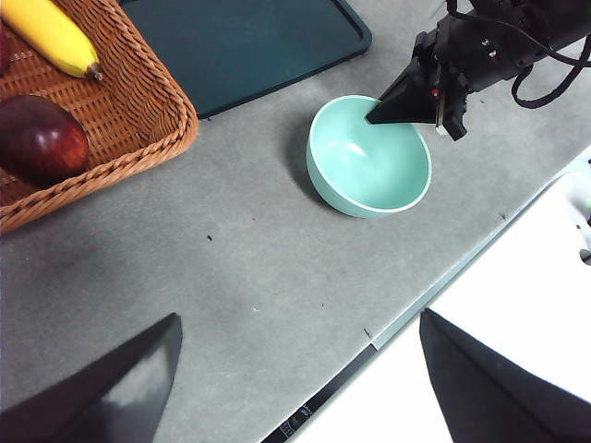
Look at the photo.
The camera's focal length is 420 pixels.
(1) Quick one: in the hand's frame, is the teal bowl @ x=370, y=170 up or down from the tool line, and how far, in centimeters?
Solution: down: 3.0 centimeters
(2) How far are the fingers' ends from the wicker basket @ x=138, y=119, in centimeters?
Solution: around 29.4 centimeters
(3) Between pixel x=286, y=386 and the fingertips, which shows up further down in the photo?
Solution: pixel x=286, y=386
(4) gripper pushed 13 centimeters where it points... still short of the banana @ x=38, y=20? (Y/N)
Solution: Y
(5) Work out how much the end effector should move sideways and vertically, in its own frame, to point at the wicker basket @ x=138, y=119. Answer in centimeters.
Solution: left: 13.9 centimeters and up: 2.8 centimeters
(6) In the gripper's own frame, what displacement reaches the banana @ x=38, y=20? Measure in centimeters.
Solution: left: 21.1 centimeters, up: 10.5 centimeters and forward: 26.2 centimeters
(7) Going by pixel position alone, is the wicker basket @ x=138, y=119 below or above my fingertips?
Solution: above
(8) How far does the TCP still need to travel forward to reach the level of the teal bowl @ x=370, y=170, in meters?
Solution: around 0.316 meters
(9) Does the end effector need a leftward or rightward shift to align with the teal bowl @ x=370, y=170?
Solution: right
